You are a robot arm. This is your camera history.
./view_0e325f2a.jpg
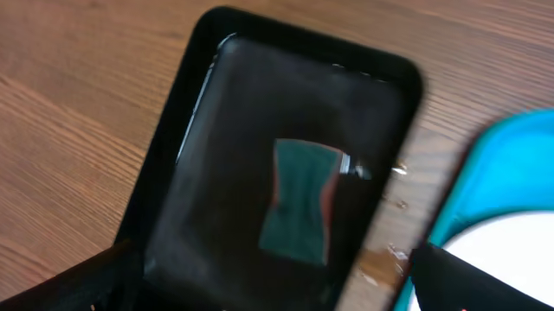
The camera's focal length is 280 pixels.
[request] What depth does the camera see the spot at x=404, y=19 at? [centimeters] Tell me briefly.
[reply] 23.5 cm.
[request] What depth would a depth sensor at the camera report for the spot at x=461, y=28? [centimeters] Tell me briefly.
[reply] Estimated at 22.4 cm.
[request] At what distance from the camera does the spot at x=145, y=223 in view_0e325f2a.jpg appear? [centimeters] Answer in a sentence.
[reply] The camera is 26.1 cm from the spot at x=145, y=223 in view_0e325f2a.jpg.
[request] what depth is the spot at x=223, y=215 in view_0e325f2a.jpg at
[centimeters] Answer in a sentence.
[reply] I'd estimate 25.8 cm.
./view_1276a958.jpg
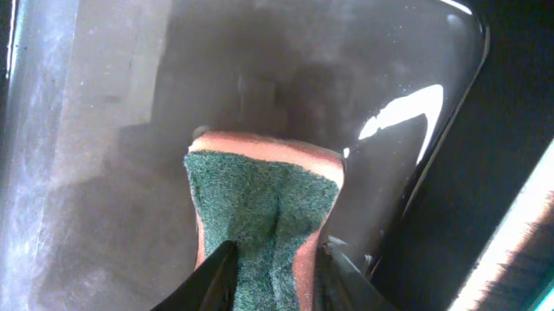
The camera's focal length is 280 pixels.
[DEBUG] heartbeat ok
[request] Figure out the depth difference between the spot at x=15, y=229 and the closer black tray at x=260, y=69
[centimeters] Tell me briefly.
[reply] Approximately 3.0 cm.
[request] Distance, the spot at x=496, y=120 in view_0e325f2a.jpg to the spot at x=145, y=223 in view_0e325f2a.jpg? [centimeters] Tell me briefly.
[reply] Just about 31.1 cm.
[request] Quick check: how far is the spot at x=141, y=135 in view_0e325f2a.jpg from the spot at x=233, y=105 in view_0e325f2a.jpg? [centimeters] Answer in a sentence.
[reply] I'd say 10.5 cm.
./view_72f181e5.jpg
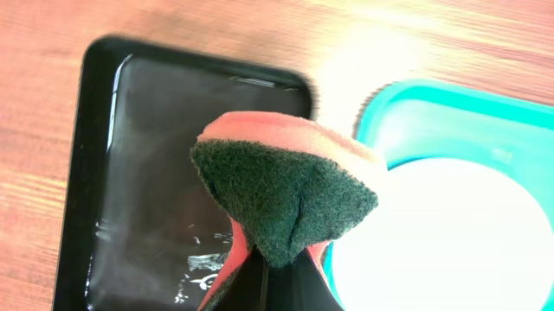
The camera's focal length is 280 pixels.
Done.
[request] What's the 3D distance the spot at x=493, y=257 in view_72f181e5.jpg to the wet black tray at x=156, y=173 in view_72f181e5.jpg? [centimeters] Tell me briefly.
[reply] About 33.8 cm.
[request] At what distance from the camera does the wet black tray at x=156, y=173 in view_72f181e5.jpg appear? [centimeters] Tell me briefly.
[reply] Estimated at 26.8 cm.
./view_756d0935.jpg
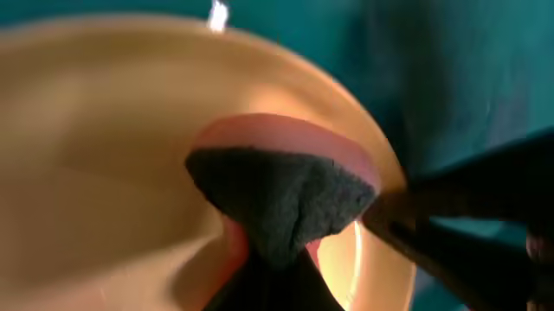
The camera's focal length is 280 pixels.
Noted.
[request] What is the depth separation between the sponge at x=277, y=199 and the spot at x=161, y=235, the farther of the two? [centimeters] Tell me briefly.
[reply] Estimated 2.2 cm.
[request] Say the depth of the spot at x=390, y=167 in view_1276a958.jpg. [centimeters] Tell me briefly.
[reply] Approximately 11.4 cm.
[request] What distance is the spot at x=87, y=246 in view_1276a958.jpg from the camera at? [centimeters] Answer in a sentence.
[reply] I'd estimate 14.1 cm.
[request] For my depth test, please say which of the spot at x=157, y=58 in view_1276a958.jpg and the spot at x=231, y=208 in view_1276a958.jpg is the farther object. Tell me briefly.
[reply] The spot at x=157, y=58 in view_1276a958.jpg, by depth.
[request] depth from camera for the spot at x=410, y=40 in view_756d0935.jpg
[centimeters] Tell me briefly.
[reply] 12.1 cm, roughly.
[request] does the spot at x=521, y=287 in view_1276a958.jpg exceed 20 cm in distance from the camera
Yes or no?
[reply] no
